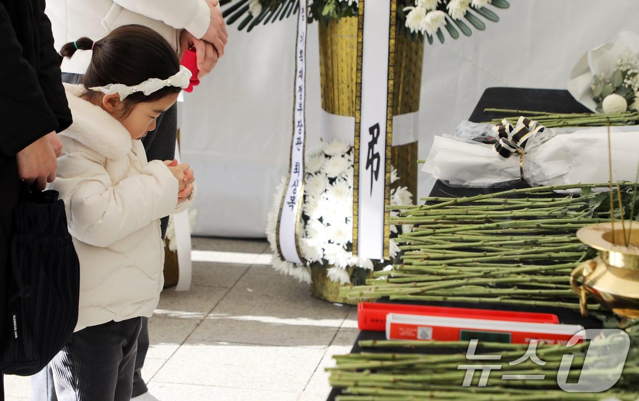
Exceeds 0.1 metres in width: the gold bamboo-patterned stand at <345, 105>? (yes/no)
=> Yes.
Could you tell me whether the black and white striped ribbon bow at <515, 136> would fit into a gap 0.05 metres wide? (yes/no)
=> No.
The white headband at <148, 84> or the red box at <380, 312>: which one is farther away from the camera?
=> The white headband.
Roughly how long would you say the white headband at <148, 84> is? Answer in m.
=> ~0.18 metres.
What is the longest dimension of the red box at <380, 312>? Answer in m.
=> ~0.27 metres.
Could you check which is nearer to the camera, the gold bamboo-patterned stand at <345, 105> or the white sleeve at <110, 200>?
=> The white sleeve.
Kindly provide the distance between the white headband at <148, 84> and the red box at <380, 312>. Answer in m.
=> ~0.69 metres.
